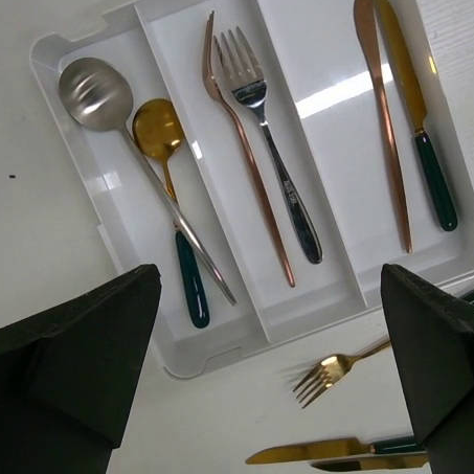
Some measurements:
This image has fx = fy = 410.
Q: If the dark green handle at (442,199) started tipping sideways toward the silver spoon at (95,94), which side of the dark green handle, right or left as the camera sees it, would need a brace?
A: Left.
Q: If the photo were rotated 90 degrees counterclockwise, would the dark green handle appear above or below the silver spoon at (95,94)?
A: Above.
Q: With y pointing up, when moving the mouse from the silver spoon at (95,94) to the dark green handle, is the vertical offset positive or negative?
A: Negative.
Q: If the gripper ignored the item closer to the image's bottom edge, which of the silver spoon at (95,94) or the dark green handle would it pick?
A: The silver spoon.
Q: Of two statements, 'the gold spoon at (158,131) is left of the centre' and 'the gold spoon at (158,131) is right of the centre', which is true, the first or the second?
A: The first.
